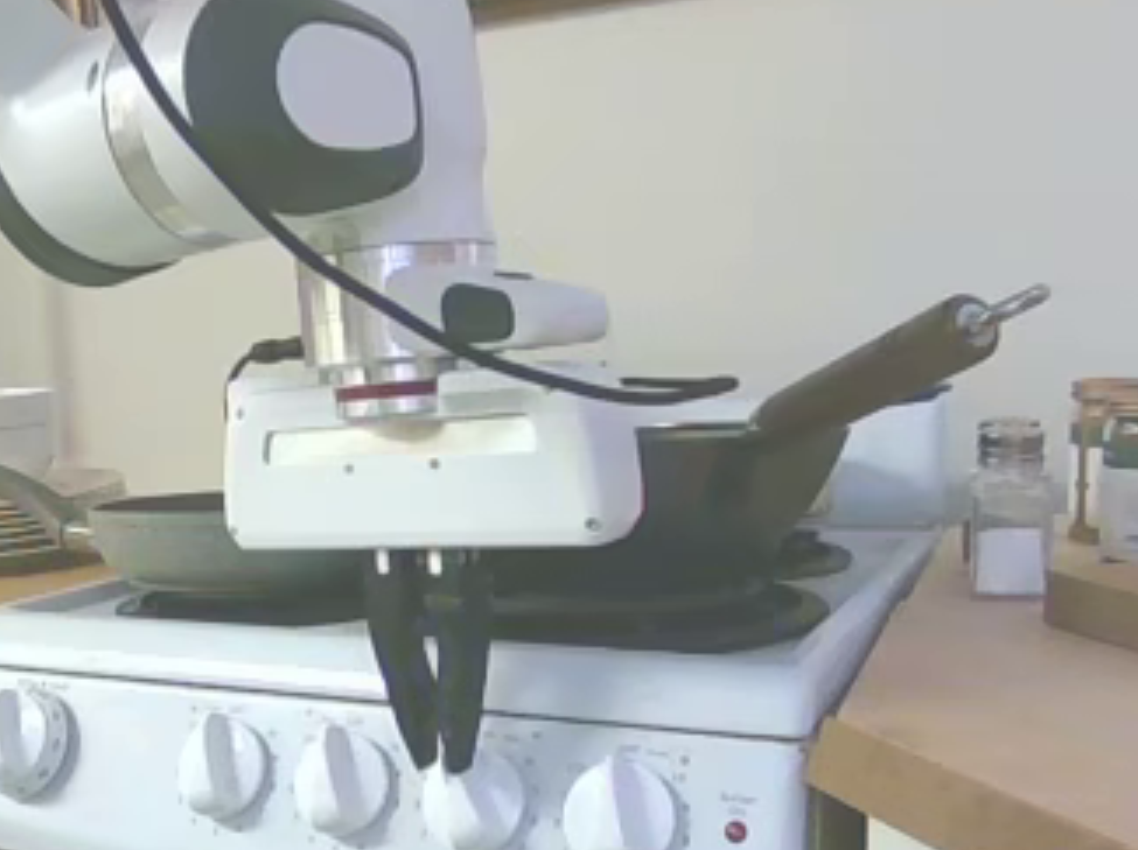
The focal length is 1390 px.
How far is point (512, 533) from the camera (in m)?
0.558
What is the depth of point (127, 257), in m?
0.555
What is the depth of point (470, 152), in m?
0.570
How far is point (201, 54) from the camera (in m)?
0.475
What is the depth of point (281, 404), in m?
0.622
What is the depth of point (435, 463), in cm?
57.6
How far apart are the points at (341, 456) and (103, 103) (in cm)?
18.0
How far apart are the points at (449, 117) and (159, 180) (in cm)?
12.8
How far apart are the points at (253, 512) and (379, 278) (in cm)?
13.8
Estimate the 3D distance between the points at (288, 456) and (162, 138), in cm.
17.8
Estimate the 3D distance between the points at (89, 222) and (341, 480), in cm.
15.3
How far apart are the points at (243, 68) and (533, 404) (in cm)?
16.8
